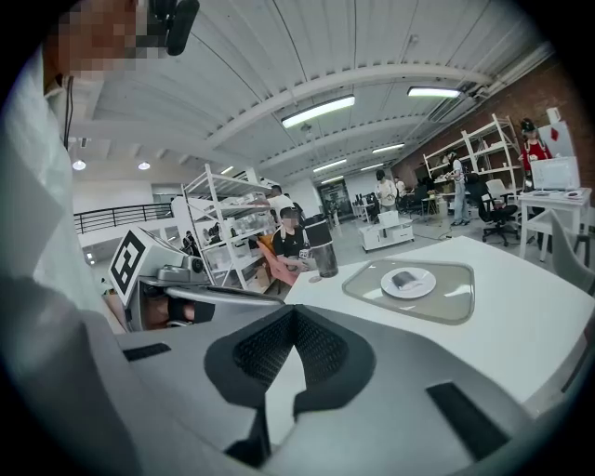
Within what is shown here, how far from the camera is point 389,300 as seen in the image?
0.301 m

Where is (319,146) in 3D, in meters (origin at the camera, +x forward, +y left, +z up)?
(3.446, -0.619, 2.442)

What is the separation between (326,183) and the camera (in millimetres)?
4892

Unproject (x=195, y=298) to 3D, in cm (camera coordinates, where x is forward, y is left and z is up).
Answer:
(9.9, 8.6, -5.4)

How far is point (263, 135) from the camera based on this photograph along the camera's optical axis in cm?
258.8

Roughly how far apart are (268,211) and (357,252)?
1992 mm

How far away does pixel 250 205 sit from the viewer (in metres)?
2.186

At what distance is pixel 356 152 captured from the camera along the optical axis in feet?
14.648

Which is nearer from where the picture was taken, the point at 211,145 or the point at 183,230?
the point at 211,145

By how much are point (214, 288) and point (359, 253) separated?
9.229ft

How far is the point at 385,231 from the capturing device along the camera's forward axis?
8.169ft

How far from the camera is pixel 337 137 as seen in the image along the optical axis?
3.207 m

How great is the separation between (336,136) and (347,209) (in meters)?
2.553

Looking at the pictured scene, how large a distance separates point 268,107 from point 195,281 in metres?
2.443

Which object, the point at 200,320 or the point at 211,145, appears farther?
the point at 211,145

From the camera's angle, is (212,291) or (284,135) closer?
(212,291)

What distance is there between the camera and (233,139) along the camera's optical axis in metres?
2.384

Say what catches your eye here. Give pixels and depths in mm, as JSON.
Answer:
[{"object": "plate", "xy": [423, 285], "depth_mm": 289}]
